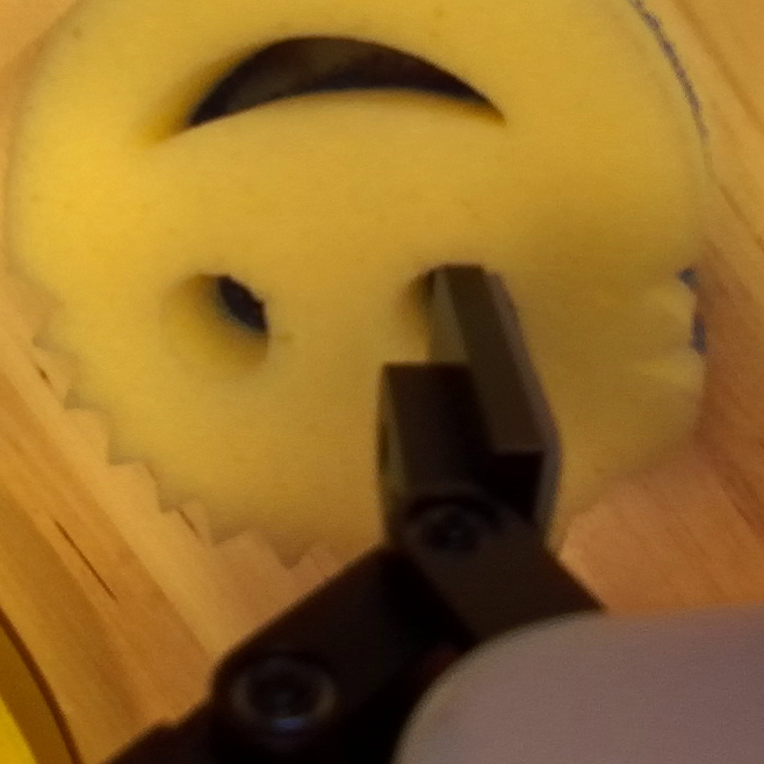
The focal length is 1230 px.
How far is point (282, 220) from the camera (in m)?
0.18
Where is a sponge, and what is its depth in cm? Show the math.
Location: (235, 240)
Endpoints: (25, 274), (701, 156)
Size in the image = √((701 − 25)² + (274 − 156)²) = 686 px
Actual size ≈ 9.9 cm
Depth = focal length × actual size ÷ size in the image = 1230 × 9.9 ÷ 686 = 17.8 cm
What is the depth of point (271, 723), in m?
0.10
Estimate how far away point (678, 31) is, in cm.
18.3
